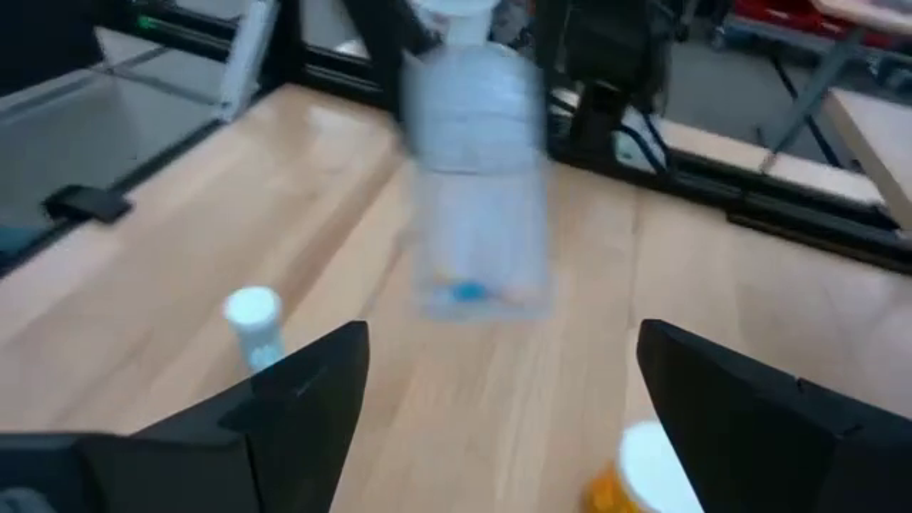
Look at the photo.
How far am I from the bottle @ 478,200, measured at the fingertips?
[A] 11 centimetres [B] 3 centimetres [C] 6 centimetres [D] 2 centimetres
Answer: B
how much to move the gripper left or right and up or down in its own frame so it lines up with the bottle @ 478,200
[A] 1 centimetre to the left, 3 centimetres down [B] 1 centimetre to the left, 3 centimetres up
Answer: B
